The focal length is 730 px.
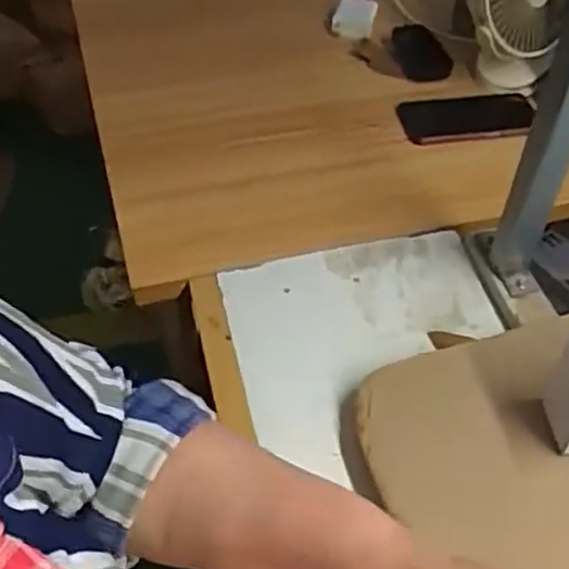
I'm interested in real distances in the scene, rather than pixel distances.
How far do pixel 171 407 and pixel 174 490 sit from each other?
4.4cm

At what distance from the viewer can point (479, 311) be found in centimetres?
65.9

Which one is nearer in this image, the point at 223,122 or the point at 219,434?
the point at 219,434

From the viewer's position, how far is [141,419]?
1.233 feet

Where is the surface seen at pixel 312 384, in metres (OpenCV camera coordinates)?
(0.024, 0.086, 0.622)

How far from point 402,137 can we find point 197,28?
1.306ft

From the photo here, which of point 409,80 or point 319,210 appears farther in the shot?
point 409,80

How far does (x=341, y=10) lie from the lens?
3.342ft

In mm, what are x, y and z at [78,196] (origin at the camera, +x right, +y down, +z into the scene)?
(-572, -246, 2054)

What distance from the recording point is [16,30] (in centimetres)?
254.2

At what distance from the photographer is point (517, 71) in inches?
35.41

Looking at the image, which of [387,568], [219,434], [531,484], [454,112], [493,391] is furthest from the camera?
[454,112]

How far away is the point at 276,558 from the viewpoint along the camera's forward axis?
0.34 m

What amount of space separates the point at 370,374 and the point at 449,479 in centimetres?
10.4

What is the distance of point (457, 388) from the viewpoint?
57.7cm

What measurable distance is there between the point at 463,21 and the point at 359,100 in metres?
0.22

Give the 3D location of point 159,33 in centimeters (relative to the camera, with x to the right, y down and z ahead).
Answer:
(-17.8, -35.8, 104.7)

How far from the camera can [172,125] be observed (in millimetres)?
887

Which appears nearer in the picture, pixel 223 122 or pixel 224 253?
pixel 224 253

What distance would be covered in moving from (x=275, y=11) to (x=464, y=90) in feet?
1.12

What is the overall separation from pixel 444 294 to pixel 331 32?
0.52 meters

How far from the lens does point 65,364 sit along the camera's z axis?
13.58 inches

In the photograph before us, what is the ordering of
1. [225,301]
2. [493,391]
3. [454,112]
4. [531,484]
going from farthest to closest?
[454,112]
[225,301]
[493,391]
[531,484]
